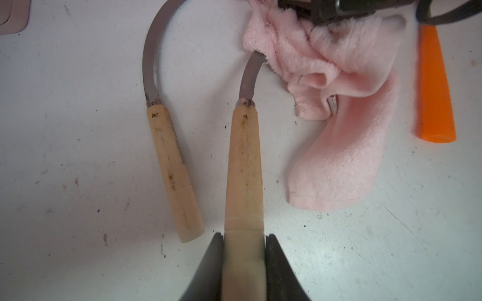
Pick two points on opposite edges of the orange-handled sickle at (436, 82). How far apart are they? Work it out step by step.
Actual size: about 13.1 cm
Opposite edges: (436, 31), (436, 142)
Size in pixels = 142 - 31 = 111 px
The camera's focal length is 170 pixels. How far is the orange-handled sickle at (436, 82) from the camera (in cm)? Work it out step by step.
Depth = focal length * actual size / size in pixels = 170 * 13.1 / 111 = 20.1 cm
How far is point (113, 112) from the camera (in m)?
0.19
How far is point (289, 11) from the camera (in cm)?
15.6
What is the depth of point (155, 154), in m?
0.18
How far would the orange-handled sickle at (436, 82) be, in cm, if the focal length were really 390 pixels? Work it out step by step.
Depth = focal length * actual size / size in pixels = 390 * 13.1 / 111 = 46.0 cm
